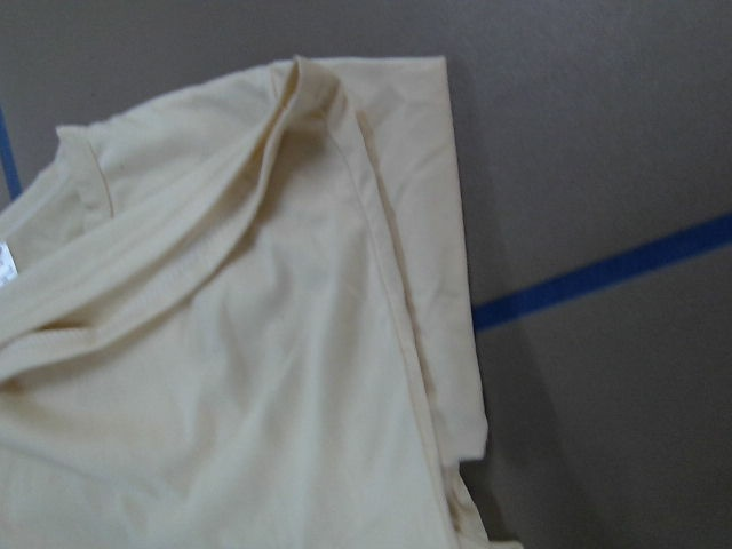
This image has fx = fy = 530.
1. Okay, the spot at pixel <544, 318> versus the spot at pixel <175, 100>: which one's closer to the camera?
That would be the spot at pixel <544, 318>.
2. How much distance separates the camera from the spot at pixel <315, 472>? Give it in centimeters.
The depth is 23 cm.
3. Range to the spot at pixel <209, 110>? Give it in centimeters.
The depth is 25 cm.
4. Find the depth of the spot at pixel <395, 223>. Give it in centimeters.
21 cm.
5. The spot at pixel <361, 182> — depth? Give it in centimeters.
I'd estimate 22 cm.
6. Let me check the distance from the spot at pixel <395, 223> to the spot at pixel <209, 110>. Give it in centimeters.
The distance is about 11 cm.
